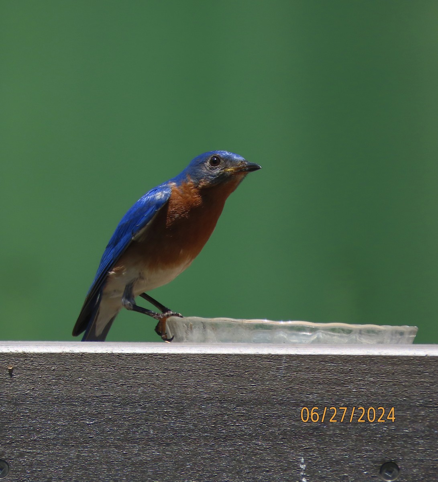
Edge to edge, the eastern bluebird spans 53 mm.
